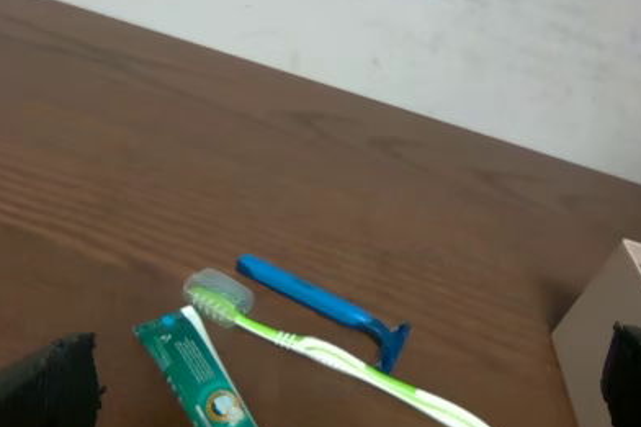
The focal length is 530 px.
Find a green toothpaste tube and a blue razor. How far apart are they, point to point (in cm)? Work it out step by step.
Green toothpaste tube: pixel (175, 339), depth ≈ 27.0 cm
Blue razor: pixel (259, 269), depth ≈ 32.8 cm
Gap in the image plane ≈ 4.2 cm
Depth gap = 32.8 - 27.0 = 5.8 cm
Distance = √(gap in the image plane² + depth gap²) = √(4.2² + 5.8²) = 7.2 cm
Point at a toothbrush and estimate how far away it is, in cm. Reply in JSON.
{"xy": [211, 301], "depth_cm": 29.5}
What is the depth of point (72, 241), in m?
0.32
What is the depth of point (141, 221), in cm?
34.6
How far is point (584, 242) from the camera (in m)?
0.49
